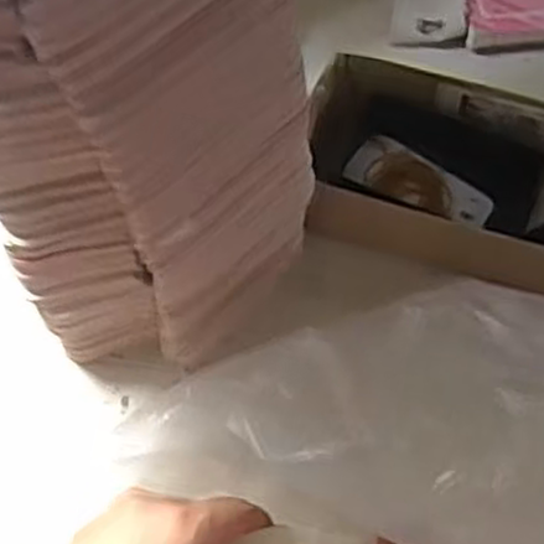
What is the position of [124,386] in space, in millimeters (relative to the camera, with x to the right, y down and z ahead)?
(-95, 74, 618)

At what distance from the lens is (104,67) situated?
374mm

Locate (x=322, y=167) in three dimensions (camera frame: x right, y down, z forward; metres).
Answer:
(0.037, -0.075, 0.673)

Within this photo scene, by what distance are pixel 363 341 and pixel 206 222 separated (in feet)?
0.372

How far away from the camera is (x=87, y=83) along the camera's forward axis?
0.375 meters

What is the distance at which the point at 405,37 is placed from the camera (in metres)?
0.733

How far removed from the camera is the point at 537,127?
0.645 meters

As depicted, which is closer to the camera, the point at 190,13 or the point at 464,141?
the point at 190,13

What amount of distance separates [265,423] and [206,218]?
0.116 m

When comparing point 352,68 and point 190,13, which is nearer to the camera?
point 190,13

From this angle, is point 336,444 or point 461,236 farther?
point 461,236

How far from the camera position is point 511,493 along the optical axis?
0.459 metres

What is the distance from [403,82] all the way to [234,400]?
0.269 meters

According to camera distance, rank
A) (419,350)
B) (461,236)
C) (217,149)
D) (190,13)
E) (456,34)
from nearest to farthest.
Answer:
(190,13) → (217,149) → (419,350) → (461,236) → (456,34)

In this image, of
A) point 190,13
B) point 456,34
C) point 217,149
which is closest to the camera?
point 190,13

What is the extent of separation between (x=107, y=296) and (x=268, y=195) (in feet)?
0.366

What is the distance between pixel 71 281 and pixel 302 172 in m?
0.145

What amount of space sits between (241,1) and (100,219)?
0.510 feet

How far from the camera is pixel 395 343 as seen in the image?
1.683ft

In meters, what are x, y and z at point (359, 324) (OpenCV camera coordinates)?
(0.051, 0.030, 0.534)

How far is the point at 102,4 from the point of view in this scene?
357 mm

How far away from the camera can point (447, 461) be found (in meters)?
0.463

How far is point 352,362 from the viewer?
51.7 cm
